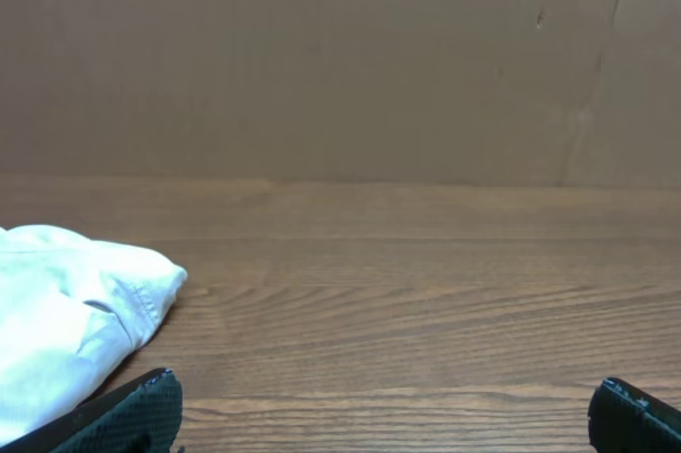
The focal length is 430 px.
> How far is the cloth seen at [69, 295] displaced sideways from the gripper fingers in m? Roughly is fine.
Left 0.20 m
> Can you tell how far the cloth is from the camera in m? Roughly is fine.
About 0.27 m
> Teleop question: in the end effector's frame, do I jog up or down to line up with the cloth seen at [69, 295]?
Down
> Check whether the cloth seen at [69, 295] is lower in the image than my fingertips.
No
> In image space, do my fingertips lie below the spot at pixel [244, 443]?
No
